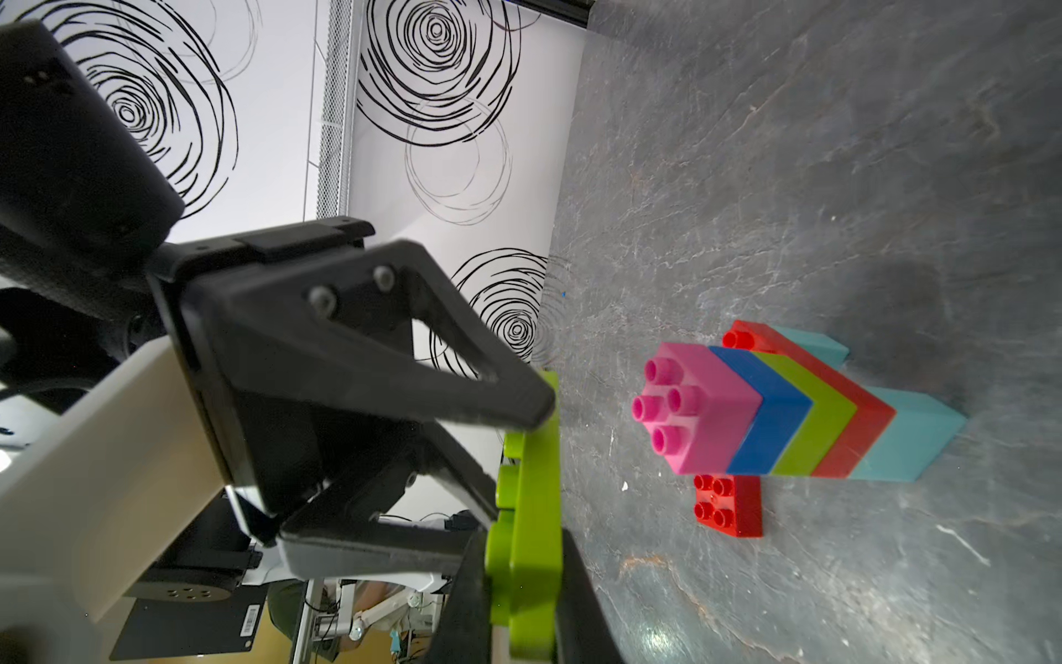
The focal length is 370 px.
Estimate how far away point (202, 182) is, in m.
0.59
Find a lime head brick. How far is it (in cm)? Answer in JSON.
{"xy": [831, 411], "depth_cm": 12.5}
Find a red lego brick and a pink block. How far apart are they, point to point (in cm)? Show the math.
Red lego brick: at (728, 508), depth ≈ 21.7 cm
Pink block: at (695, 406), depth ≈ 11.6 cm
Gap across the image ≈ 10.0 cm
Depth gap = 21.7 - 11.6 = 10.1 cm
Straight-line distance = sqrt(gap across the image^2 + depth gap^2) = sqrt(10.0^2 + 10.1^2) = 14.2 cm
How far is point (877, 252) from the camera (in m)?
0.17
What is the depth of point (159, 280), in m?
0.09
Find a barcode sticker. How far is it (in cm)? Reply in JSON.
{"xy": [252, 610], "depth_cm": 80.5}
